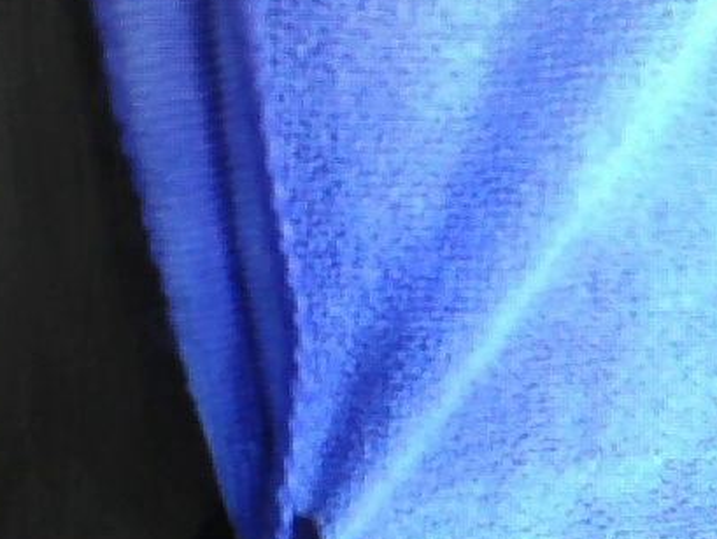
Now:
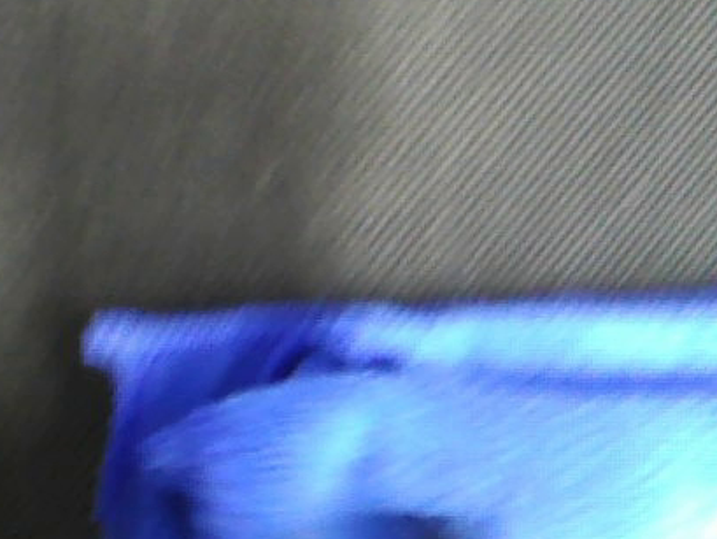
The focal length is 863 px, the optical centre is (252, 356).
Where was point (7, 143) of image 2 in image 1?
out of view
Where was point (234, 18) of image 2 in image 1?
out of view
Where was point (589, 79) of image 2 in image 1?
out of view
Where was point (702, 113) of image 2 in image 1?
out of view
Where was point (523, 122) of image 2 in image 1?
out of view
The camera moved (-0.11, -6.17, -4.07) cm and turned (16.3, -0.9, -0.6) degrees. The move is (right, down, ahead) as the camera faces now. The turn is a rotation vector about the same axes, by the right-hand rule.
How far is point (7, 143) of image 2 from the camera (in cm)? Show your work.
Match in image 1: out of view, so can't triangulate
Depth ~ 12.6 cm
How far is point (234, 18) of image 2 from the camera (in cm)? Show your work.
Match in image 1: out of view, so can't triangulate
Depth ~ 13.2 cm
